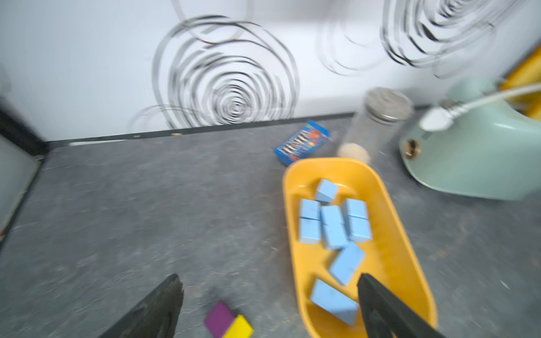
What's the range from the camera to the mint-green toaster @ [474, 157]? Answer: about 12 in
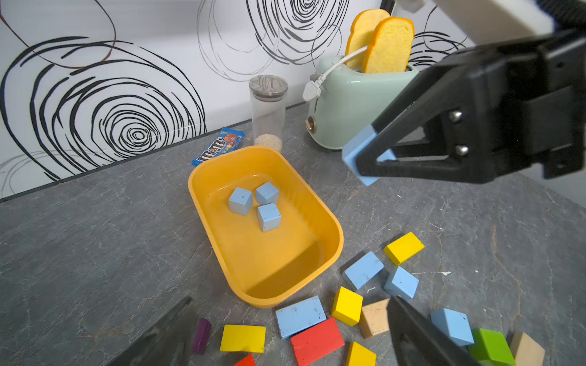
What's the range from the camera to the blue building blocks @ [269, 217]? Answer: about 13 in
